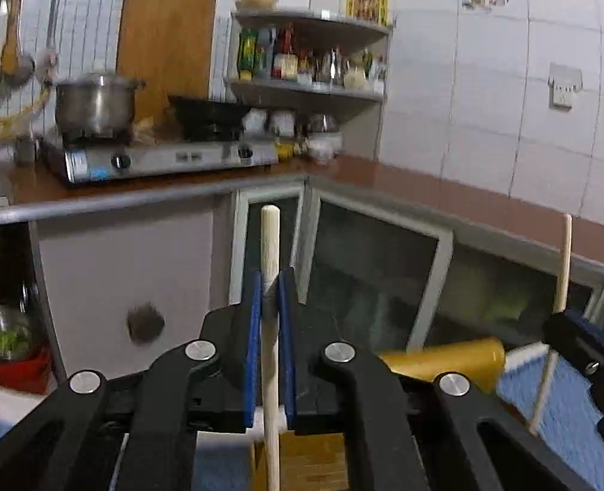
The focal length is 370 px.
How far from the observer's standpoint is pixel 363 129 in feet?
5.684

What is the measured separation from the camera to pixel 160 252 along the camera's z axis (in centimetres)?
101.6

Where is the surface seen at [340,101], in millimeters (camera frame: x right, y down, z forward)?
(202, -705, 1729)

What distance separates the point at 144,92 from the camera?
1242 millimetres

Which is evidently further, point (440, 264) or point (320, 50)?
point (320, 50)

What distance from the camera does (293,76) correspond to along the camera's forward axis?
1485 millimetres

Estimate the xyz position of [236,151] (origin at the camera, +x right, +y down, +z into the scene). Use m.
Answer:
(-0.201, -0.288, 1.106)

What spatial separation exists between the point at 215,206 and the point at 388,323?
68.8 centimetres

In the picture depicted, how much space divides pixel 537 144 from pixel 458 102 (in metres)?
0.389

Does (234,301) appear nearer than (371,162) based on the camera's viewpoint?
Yes

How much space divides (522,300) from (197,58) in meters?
1.495

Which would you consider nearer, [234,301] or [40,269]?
[40,269]

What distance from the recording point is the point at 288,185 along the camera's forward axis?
123.0 cm

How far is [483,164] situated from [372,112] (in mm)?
600

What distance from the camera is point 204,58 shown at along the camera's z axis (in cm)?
138.6

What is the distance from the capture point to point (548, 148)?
1.190m

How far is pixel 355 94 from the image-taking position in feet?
4.830
